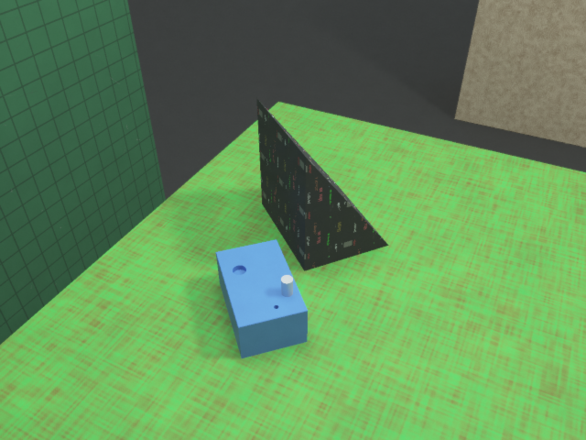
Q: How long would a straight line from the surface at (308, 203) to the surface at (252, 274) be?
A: 0.089 m.
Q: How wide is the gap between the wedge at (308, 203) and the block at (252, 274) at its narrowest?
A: 0.027 m.
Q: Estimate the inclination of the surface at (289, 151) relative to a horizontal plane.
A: 90 deg.
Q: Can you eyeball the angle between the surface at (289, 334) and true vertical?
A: 0 deg.
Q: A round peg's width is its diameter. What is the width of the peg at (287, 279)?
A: 0.011 m.
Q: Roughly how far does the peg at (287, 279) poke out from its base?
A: 0.018 m.
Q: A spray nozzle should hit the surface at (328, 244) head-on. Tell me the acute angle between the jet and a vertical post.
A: 90 deg.
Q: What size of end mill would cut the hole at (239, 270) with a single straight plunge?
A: 0.014 m.
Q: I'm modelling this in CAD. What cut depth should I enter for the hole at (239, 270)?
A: 0.006 m.
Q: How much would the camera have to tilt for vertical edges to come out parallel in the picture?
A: 39 deg.
